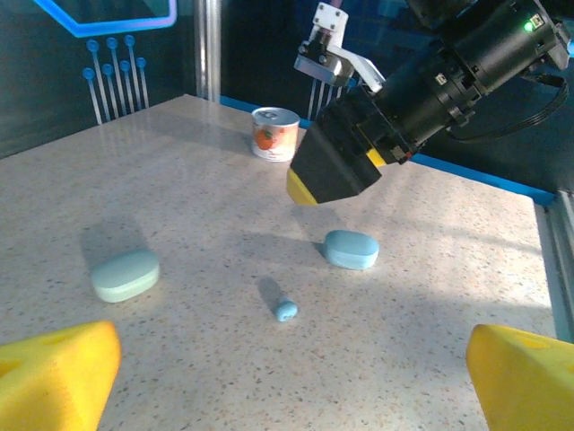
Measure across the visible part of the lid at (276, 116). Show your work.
Physical size ≈ 7.2 cm
Opposite edges: (253, 116), (298, 116)
Apparent size = 298 - 253 = 45 px
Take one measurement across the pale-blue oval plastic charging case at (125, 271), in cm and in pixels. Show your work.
Physical size ≈ 4.2 cm
Opposite edges: (119, 255), (134, 296)
Apparent size = √((134 - 119)² + (296 - 255)²) = 44 px
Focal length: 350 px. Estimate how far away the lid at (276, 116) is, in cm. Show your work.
Depth = focal length × physical size / apparent size = 350 × 7.2 / 45 = 56.0 cm
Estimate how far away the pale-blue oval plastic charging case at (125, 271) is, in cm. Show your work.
Depth = focal length × physical size / apparent size = 350 × 4.2 / 44 = 33.4 cm
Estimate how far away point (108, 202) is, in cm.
43.2
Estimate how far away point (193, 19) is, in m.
0.71
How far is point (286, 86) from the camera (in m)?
0.73
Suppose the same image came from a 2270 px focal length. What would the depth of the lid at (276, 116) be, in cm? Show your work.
Depth = focal length × physical size / apparent size = 2270 × 7.2 / 45 = 363.2 cm
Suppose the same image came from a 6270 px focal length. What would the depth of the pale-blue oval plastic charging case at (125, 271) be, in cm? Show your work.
Depth = focal length × physical size / apparent size = 6270 × 4.2 / 44 = 598.5 cm
